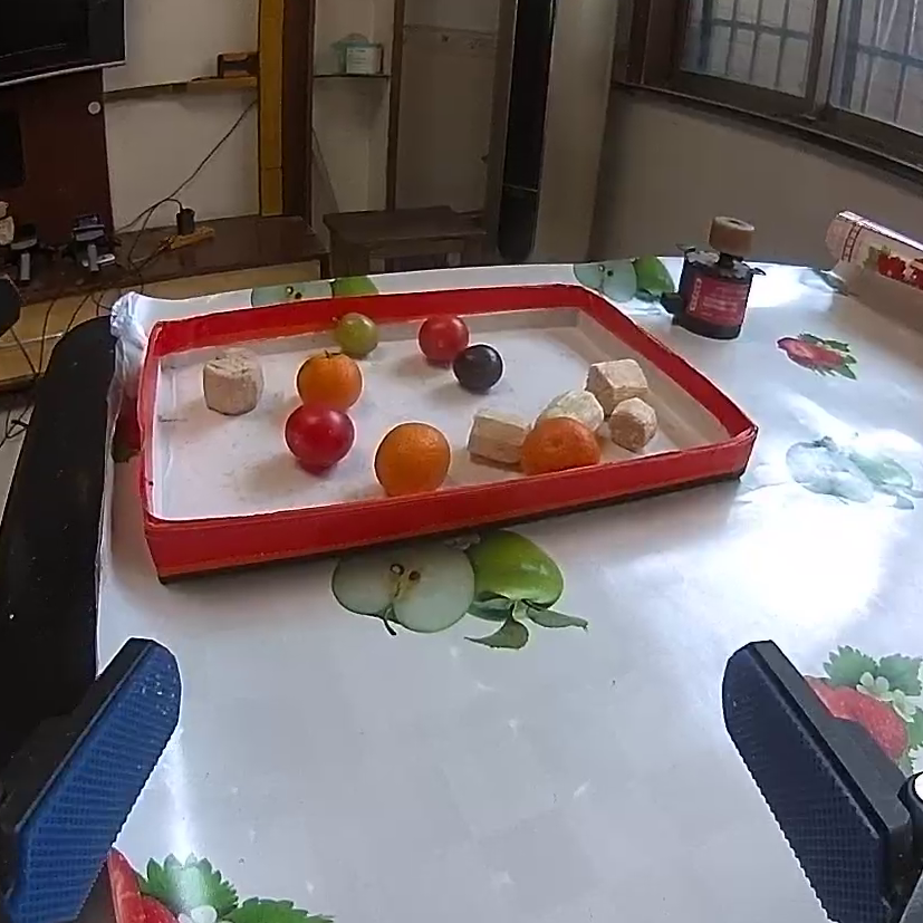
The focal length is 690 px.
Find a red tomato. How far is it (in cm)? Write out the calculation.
Pixel: (320, 434)
Endpoints: (295, 410), (342, 457)
Size in pixels = √((342 − 295)² + (457 − 410)²) = 66 px
Real size ≈ 3.2 cm
Distance = focal length × real size ÷ size in pixels = 690 × 3.2 ÷ 66 = 33.5 cm
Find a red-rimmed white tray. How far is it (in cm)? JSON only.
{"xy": [221, 490], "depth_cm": 30.8}
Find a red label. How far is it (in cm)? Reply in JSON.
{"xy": [718, 304], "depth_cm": 49.3}
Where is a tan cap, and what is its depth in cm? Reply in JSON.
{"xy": [730, 233], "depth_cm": 46.8}
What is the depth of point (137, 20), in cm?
165.0
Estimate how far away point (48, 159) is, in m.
1.748
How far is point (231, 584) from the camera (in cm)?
26.6
